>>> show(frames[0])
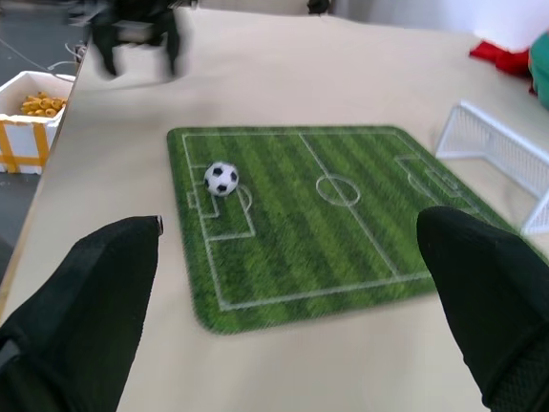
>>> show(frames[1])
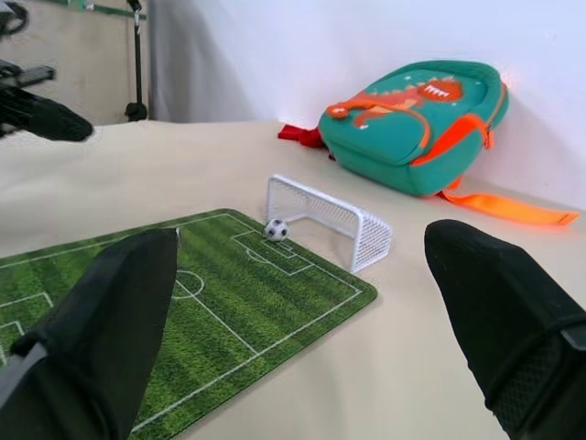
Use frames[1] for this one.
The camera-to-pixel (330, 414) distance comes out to 17.5 cm.
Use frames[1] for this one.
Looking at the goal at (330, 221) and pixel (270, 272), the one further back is the goal at (330, 221).
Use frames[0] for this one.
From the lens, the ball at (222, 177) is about 25.0 cm away.
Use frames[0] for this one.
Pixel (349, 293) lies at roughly 20.9 cm from the camera.
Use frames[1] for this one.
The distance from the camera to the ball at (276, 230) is 34.3 cm.
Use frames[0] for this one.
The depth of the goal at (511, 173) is 34.3 cm.
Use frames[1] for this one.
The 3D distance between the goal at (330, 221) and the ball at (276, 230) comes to 7.5 cm.
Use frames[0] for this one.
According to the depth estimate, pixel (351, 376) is 17.2 cm from the camera.
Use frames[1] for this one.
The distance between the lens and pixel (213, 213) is 38.9 cm.
